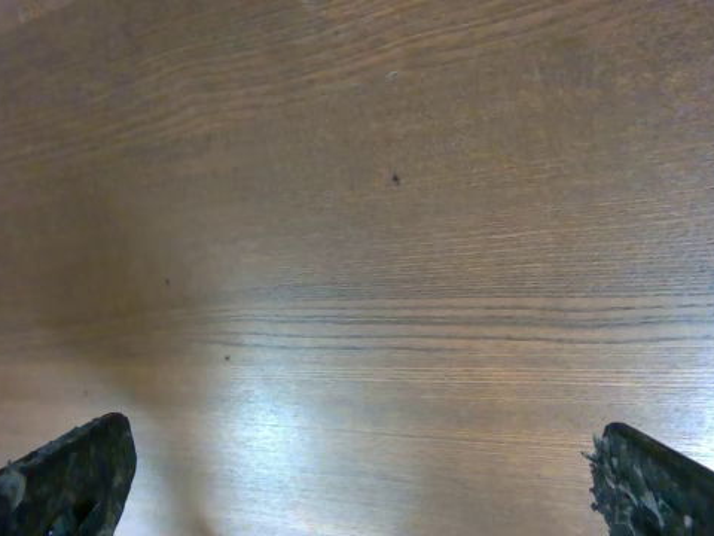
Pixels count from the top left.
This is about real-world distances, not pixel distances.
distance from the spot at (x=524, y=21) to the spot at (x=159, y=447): 45.2 cm
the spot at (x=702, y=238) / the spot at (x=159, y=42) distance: 35.1 cm
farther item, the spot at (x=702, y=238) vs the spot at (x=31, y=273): the spot at (x=31, y=273)
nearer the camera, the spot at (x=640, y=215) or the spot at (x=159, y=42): the spot at (x=640, y=215)
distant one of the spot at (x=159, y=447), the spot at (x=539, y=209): the spot at (x=159, y=447)
